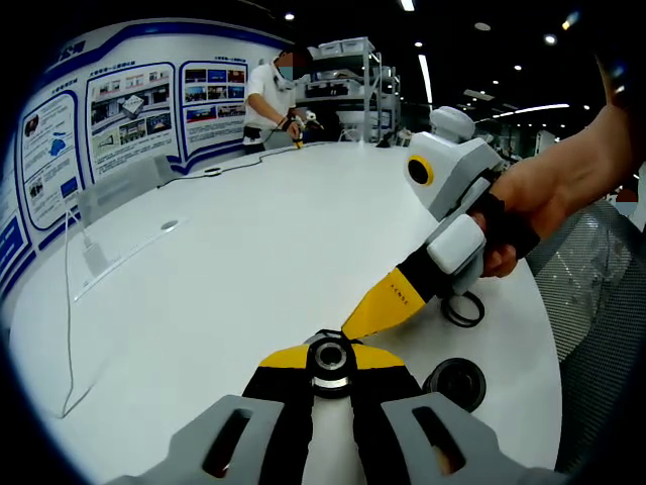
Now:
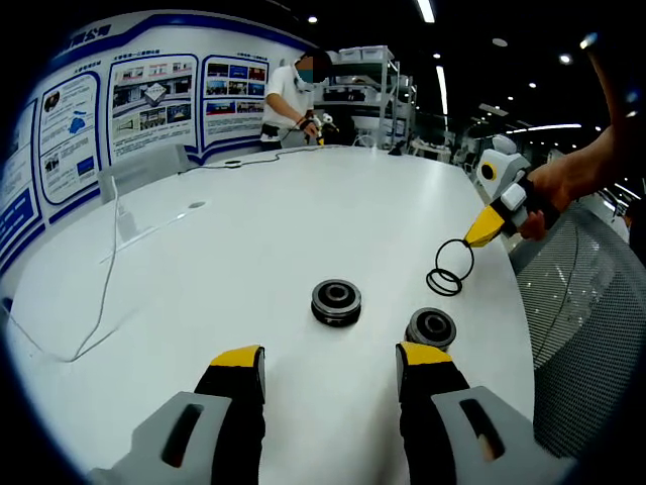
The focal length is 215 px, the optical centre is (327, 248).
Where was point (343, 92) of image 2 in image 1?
[325, 87]
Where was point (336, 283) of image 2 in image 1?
[330, 341]
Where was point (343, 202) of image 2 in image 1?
[332, 208]
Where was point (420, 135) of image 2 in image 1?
[406, 126]
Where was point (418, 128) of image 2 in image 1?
[404, 119]
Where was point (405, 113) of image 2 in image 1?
[390, 104]
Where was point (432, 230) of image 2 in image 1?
hidden
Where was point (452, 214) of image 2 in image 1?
hidden
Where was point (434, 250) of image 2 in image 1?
hidden
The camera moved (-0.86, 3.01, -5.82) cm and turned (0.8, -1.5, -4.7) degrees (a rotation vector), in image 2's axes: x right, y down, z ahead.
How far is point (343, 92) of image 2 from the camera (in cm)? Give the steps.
Match in image 1: (325, 87)
Lens distortion: too large to triangulate
Depth by eye ≈ 203.8 cm
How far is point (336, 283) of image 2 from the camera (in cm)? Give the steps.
Match in image 1: (330, 341)
Lens distortion: small
Without the rotation = (330, 341) rotated by (-0.8, 1.5, 4.7) degrees = (328, 345)
Parallax in y = 345 − 283 = 62 px
Pixels from centre = 345 − 248 = 97 px
Depth = (focal length × move down − pixels from centre × move ahead) / parallax = (215 × 3.01 − 97 × (-5.82)) / 62 = (647.15 − (-564.54)) / 62 = 1211.69 / 62 = 19.5 cm
